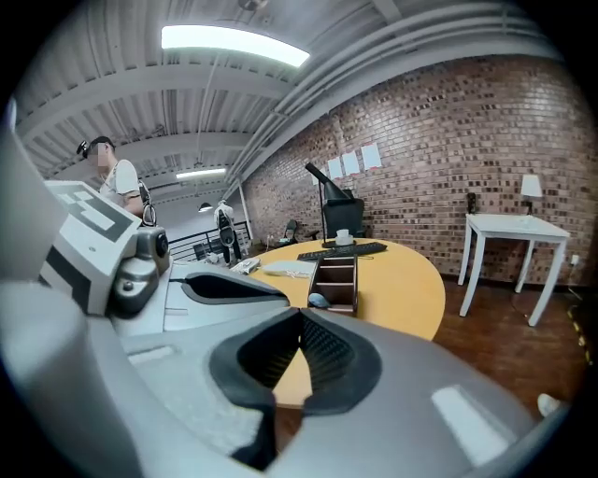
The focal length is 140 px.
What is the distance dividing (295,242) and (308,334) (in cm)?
276.3

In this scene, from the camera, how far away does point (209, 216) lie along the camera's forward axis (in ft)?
15.383

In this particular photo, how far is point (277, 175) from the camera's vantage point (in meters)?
3.018

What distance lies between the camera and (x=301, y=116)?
79.98 inches

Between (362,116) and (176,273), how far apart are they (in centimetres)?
222.7

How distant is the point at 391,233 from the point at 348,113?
67.81 inches

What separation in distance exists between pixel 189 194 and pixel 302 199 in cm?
425.6

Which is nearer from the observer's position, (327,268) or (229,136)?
(327,268)

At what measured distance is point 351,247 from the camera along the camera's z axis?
27.85 inches

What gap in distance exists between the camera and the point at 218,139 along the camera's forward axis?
2352 millimetres

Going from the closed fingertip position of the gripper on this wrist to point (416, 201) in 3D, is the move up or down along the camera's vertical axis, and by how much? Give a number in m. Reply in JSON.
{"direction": "up", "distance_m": 0.457}

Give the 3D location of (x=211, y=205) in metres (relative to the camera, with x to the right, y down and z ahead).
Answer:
(-3.269, -1.173, 4.621)

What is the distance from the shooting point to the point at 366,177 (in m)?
1.641

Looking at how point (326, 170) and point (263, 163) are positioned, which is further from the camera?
point (263, 163)

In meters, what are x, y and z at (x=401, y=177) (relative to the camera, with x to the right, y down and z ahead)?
(1.140, -0.679, 1.326)

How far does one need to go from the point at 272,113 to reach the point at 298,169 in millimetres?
1069

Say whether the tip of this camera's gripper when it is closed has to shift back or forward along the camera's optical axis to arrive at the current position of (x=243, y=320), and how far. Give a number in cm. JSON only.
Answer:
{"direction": "back", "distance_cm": 2.9}

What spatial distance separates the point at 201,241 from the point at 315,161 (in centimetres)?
425.3

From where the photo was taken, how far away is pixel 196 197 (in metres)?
4.361

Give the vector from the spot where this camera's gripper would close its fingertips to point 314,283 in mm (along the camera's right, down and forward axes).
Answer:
(39, 52, 208)

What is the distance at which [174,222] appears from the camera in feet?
13.015

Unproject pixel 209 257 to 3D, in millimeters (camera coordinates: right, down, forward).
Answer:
(-2676, 577, 3720)

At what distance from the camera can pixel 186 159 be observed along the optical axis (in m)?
2.827

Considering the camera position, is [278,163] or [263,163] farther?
[263,163]

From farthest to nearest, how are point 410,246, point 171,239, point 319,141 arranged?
point 171,239 → point 319,141 → point 410,246

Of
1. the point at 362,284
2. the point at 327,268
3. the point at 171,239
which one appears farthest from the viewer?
the point at 171,239

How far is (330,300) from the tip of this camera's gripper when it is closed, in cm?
23.5
